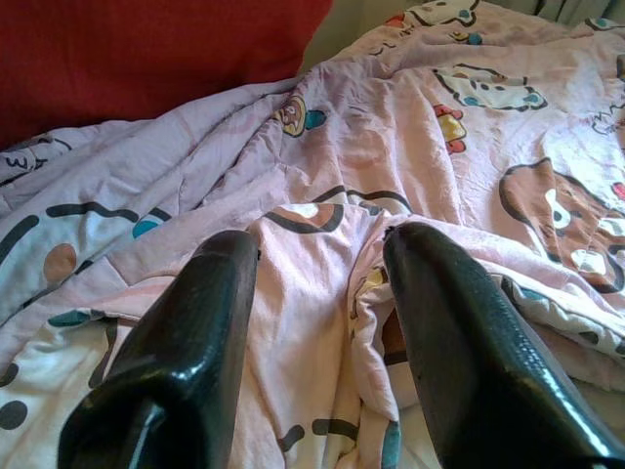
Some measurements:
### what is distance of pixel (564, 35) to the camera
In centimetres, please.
around 88.0cm

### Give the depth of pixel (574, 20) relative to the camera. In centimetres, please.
around 109.0cm

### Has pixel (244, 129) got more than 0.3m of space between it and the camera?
yep

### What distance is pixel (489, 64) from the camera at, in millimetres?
around 793mm

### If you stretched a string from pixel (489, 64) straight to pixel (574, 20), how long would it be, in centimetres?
around 54.3cm

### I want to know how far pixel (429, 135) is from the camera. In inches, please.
around 22.4in

